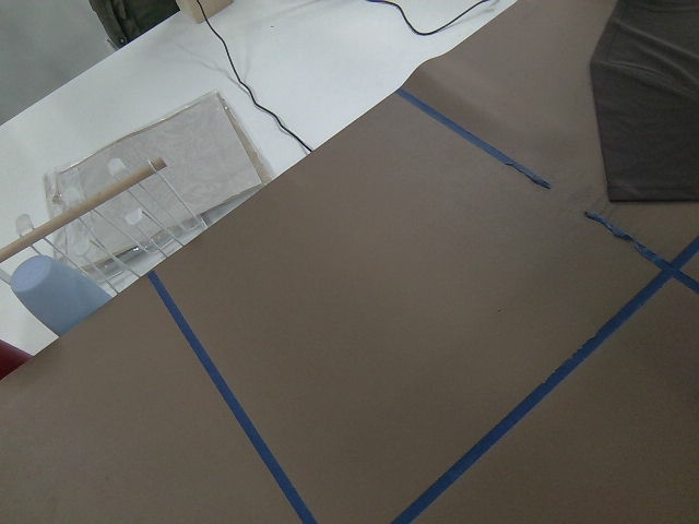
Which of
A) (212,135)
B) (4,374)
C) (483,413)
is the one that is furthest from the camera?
(212,135)

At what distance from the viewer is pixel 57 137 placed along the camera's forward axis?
978 millimetres

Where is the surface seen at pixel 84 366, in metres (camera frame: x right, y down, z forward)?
(-0.296, 0.113, 0.566)

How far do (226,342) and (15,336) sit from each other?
1.329 feet

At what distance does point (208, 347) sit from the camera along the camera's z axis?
21.45 inches

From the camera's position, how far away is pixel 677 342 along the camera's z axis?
44.6 cm

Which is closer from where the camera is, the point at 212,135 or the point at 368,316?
the point at 368,316

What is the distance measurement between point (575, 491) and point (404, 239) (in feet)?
0.94

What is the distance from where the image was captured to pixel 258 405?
49.9 cm

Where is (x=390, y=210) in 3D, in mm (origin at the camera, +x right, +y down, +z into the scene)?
(47, -63, 587)

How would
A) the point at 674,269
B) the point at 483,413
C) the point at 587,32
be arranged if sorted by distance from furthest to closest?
the point at 587,32 > the point at 674,269 > the point at 483,413

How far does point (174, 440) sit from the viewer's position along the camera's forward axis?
499mm

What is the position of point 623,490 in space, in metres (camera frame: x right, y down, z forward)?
(0.214, 0.177, 0.397)

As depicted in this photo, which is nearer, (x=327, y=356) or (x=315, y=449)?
(x=315, y=449)

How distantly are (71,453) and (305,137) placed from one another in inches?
21.81

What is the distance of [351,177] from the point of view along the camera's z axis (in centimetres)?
62.6

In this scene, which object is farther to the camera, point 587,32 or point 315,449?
point 587,32

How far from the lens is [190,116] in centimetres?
90.4

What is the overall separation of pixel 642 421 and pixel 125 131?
0.92 metres

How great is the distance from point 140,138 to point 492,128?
2.029 feet

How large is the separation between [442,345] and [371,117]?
33.4cm

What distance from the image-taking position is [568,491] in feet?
1.33

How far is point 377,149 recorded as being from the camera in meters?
0.64
